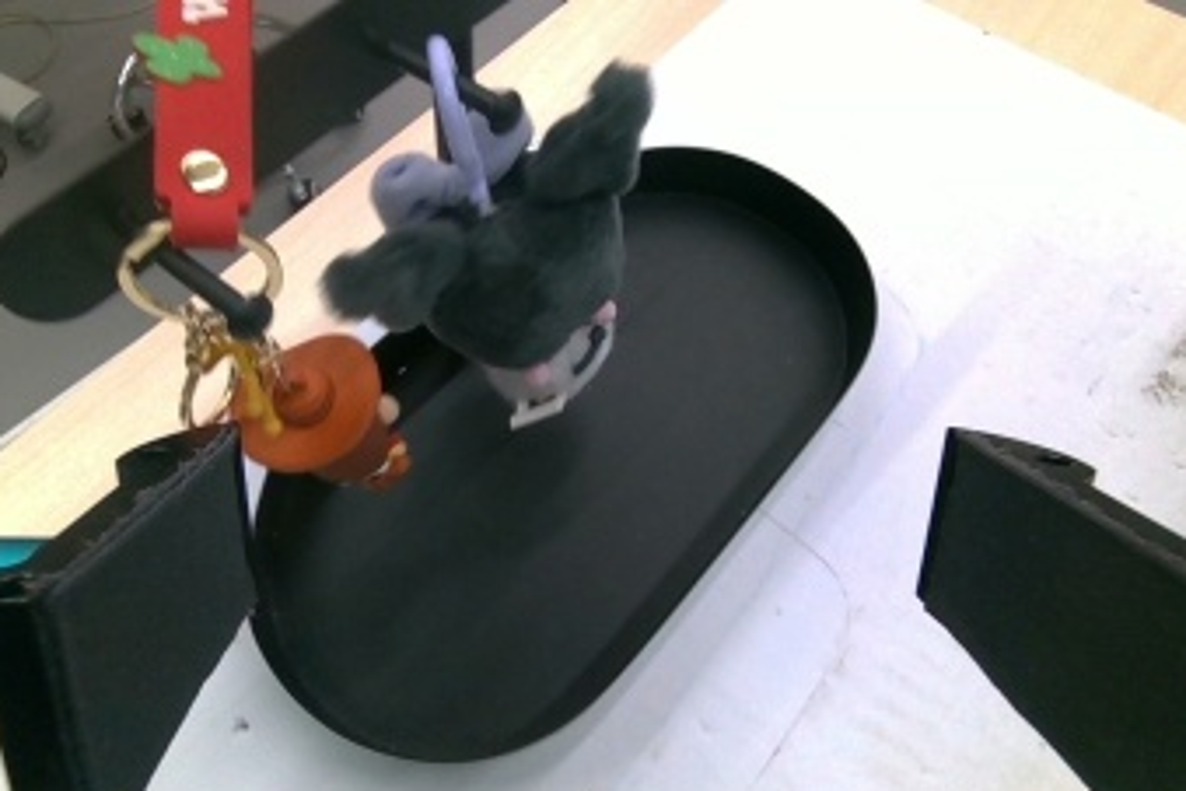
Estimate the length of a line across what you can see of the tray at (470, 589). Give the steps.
True size ≈ 29.9 cm
Opposite edges: (326, 720), (776, 175)
Size in the image = sqrt((776 - 326)^2 + (720 - 175)^2) = 707 px
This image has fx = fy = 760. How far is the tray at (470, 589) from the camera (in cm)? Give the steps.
Depth = focal length * true size / size in the image = 760 * 29.9 / 707 = 32.1 cm
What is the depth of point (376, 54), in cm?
16.5
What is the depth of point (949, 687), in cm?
27.7
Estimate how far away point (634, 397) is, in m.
0.328
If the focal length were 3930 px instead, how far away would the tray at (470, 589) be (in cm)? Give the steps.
Depth = focal length * true size / size in the image = 3930 * 29.9 / 707 = 166.2 cm
